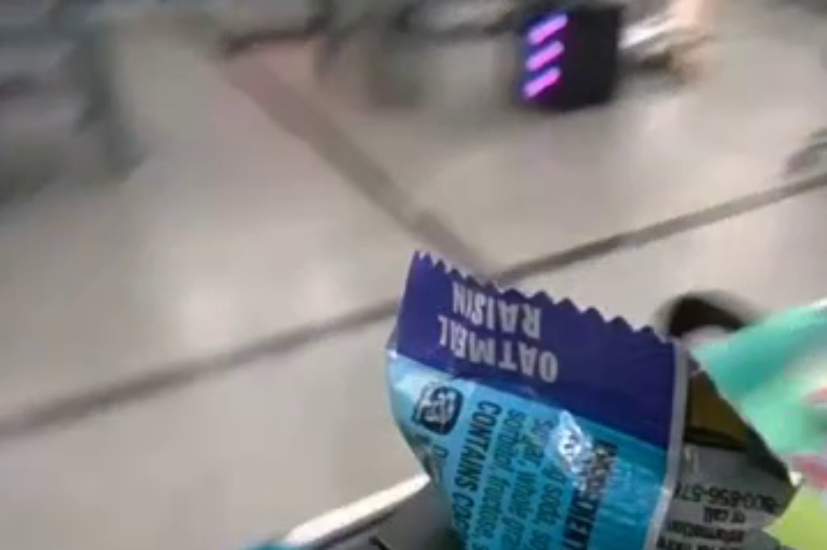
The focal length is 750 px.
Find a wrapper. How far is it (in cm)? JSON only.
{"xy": [604, 470], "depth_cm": 6.6}
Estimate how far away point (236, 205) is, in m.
2.849
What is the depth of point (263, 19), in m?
4.293
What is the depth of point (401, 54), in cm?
444.0
